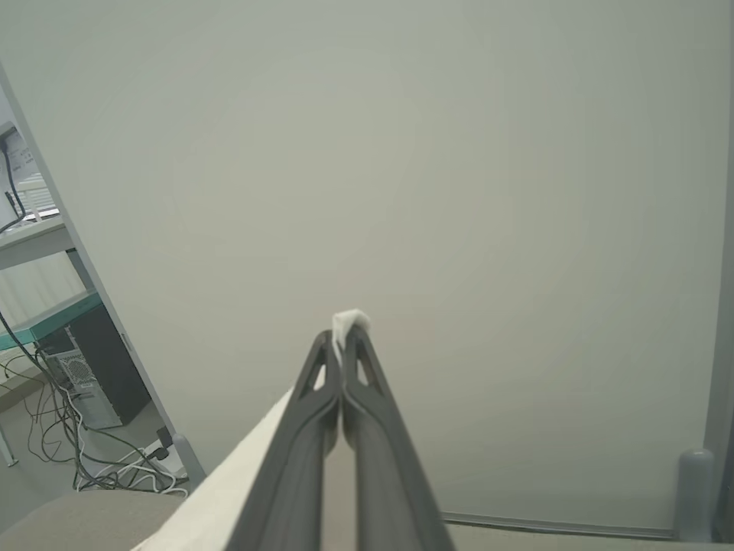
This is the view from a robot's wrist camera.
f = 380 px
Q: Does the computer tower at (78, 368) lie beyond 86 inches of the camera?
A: nope
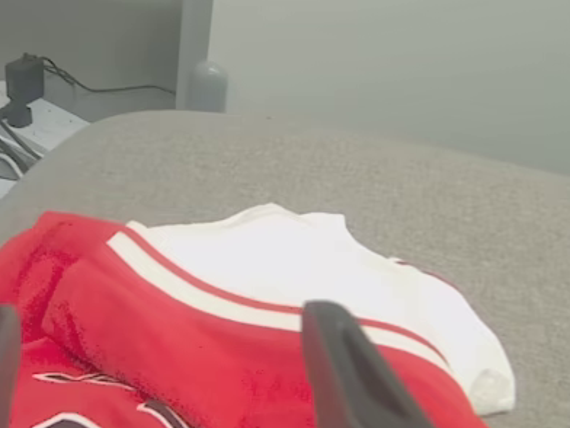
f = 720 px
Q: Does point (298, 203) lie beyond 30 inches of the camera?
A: nope
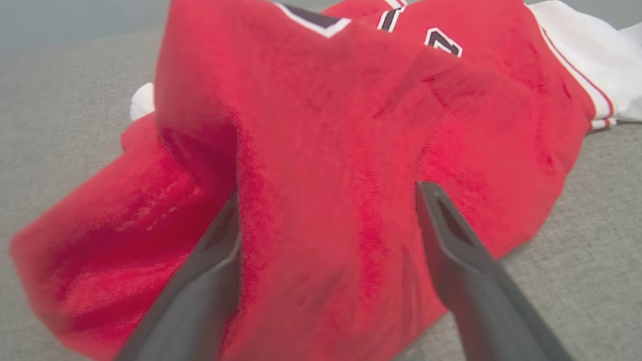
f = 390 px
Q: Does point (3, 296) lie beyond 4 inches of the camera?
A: yep
